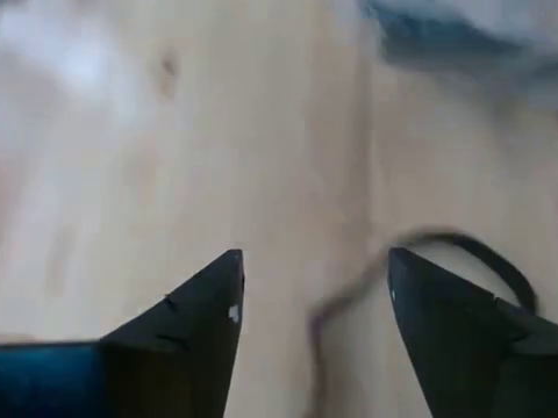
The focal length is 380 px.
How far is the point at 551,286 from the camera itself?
159 mm

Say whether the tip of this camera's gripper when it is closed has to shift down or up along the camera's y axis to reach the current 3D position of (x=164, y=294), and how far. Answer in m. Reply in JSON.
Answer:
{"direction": "down", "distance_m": 0.026}

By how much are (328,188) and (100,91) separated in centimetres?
17.9

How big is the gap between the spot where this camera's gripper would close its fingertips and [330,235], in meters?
0.081

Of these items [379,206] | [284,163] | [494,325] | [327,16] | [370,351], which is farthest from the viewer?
[327,16]

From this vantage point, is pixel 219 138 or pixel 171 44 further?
pixel 171 44

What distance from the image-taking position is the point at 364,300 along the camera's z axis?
0.173 meters

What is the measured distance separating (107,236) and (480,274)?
194mm

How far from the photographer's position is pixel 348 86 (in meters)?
0.222

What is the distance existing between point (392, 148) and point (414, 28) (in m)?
0.088

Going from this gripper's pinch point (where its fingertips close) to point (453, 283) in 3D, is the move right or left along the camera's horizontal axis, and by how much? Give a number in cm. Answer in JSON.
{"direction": "right", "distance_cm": 2.6}

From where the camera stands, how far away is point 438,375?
79 mm

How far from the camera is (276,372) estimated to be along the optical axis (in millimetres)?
168

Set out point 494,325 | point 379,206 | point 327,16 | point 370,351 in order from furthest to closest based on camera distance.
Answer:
1. point 327,16
2. point 379,206
3. point 370,351
4. point 494,325

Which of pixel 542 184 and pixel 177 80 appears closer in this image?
pixel 542 184

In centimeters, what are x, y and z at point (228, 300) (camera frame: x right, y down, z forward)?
(-1.1, 2.0, 8.4)

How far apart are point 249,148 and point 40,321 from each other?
14.7cm

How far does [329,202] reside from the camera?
196 millimetres

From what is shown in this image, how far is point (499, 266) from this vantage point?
0.167 metres

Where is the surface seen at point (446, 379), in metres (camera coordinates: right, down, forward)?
(0.034, 0.035, 0.076)

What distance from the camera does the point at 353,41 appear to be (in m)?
0.235

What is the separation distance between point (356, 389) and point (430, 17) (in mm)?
217

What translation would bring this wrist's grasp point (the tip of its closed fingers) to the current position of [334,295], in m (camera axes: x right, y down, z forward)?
(0.014, 0.023, 0.067)

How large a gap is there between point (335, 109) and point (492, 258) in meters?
0.114

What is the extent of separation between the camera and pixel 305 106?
223 millimetres

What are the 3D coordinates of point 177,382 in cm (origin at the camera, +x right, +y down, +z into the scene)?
(-1.5, 2.6, 5.7)

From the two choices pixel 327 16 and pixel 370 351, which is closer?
pixel 370 351
